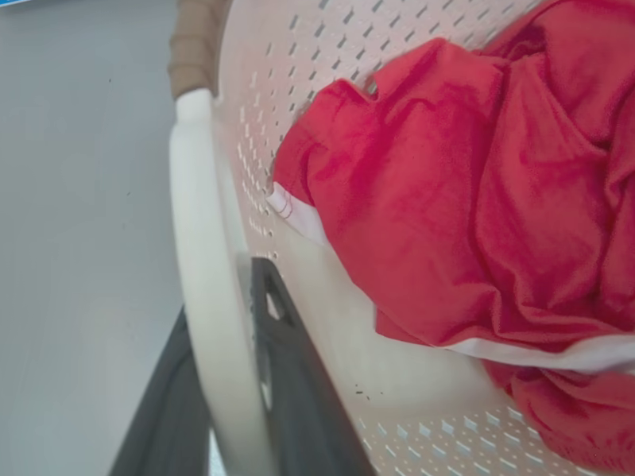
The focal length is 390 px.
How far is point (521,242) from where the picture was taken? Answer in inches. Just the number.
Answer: 7.6
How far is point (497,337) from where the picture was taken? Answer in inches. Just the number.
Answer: 7.4
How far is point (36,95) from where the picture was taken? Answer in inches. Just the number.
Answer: 8.2
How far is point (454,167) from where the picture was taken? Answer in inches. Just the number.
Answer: 7.7
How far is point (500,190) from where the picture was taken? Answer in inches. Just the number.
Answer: 7.6
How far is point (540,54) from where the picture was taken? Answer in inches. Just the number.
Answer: 7.7
